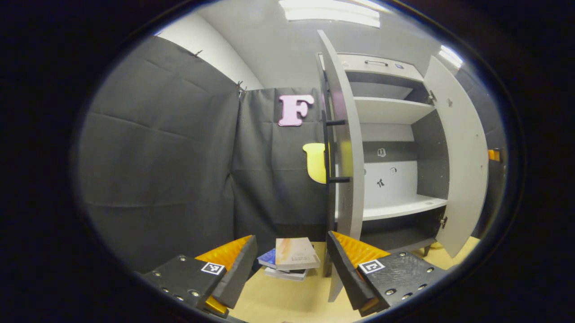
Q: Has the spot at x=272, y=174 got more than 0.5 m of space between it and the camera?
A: yes
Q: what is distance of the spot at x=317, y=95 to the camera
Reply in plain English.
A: The spot at x=317, y=95 sits 112.7 cm from the camera.
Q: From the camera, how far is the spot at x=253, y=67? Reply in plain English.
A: Looking through the camera, the spot at x=253, y=67 is about 208.6 cm away.
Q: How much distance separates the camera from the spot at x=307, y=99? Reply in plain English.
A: Measured from the camera, the spot at x=307, y=99 is 110.6 cm away.
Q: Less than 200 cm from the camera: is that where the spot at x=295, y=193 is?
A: yes
